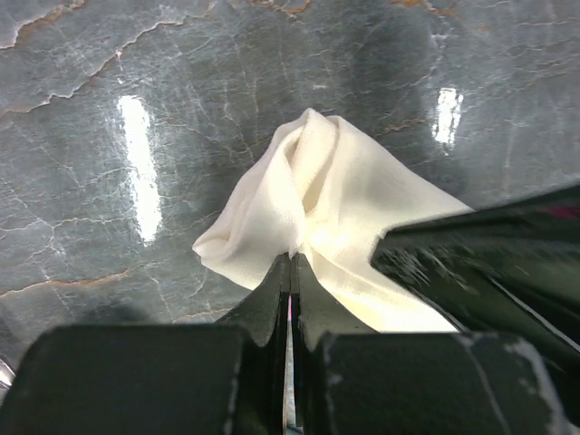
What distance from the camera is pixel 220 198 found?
155mm

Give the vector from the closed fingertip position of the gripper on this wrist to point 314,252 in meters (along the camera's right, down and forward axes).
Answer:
(0.010, -0.004, 0.008)

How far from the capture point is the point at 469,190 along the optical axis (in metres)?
0.181

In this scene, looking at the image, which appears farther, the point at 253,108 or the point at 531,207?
the point at 253,108

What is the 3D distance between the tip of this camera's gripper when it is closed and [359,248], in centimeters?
3.4

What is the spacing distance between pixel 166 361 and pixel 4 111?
0.470ft

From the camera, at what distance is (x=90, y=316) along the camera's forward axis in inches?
6.35

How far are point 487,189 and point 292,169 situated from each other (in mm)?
109

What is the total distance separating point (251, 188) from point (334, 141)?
39mm

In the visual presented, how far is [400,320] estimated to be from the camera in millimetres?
170

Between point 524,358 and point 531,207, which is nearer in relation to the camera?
point 524,358

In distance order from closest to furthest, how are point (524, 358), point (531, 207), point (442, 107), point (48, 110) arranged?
point (524, 358) < point (531, 207) < point (48, 110) < point (442, 107)

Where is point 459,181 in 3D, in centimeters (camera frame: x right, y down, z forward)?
(8.3, -1.9, 17.8)

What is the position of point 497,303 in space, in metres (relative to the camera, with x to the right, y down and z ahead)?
(0.061, 0.025, 0.106)

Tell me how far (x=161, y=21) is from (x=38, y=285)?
120mm

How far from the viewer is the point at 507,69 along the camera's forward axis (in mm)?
162

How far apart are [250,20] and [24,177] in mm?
106

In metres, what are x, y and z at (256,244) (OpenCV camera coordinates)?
(-0.015, 0.010, 0.141)

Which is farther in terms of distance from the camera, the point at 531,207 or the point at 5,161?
the point at 5,161

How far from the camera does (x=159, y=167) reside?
14.5cm

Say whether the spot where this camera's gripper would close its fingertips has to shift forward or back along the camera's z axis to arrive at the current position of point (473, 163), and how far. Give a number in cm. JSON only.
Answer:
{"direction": "forward", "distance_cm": 2.6}

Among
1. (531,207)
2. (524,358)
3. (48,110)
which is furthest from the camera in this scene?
(48,110)

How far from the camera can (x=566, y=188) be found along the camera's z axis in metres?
0.102

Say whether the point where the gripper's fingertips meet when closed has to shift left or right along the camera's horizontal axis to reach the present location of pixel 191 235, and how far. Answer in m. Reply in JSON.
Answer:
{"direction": "left", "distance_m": 0.044}

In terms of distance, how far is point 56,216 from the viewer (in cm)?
14.3

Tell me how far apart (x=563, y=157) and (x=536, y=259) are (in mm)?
129

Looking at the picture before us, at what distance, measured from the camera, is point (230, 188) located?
154mm
